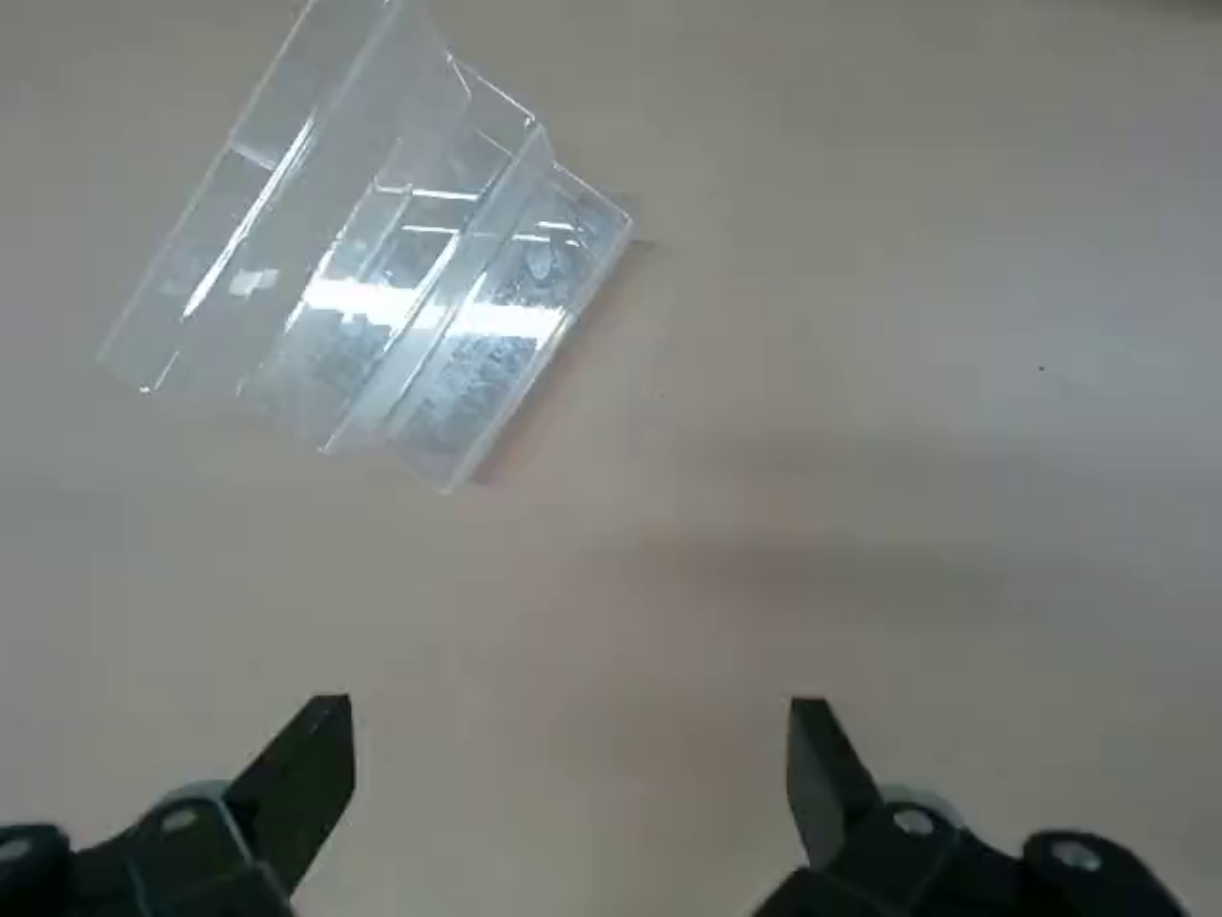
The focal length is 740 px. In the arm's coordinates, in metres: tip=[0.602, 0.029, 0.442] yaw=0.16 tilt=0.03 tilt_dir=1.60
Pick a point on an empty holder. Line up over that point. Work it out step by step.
Empty holder: at (373, 323)
Going straight down, the gripper lands at: (611, 477)
Offset right in the image ≈ -0.147 m
Offset up in the image ≈ 0.111 m
Image right, in the arm's axes = (cos(yaw), sin(yaw)) = (cos(0.16), sin(0.16)) = (0.987, 0.159)
Image up, in the arm's axes = (-sin(yaw), cos(yaw)) = (-0.159, 0.987)
Move = offset right × image right + offset up × image up = -0.147 × (0.987, 0.159) + 0.111 × (-0.159, 0.987) = (-0.163, 0.086) m
New position = tip + move = (0.602, 0.029) + (-0.163, 0.086) = (0.439, 0.115) m
Distance to move = √((-0.163)² + 0.086²) = 0.184 m
Already lined up (within 0.02 m)? 0.184 ≥ 0.02, so no
